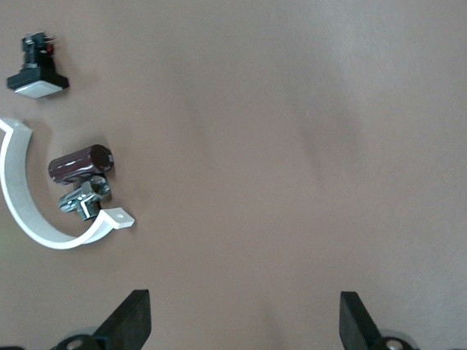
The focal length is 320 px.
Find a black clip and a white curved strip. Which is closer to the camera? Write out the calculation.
Black clip: pixel (36, 67), depth ≈ 32.7 cm
White curved strip: pixel (30, 209), depth ≈ 37.7 cm
Depths: 32.7 < 37.7
Answer: black clip
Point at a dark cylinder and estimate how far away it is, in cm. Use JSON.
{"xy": [81, 163], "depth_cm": 32.2}
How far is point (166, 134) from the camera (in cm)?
31.9
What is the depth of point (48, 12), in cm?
35.0
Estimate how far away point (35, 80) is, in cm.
32.8
